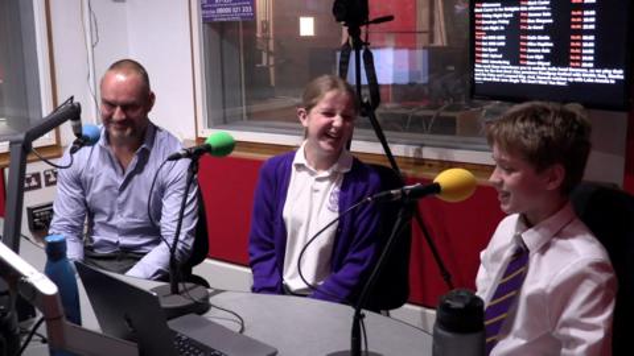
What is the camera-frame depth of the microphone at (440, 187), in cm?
114.9
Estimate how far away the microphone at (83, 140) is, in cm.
151.1
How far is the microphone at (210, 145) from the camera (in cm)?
147.2
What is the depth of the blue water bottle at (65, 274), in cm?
131.4
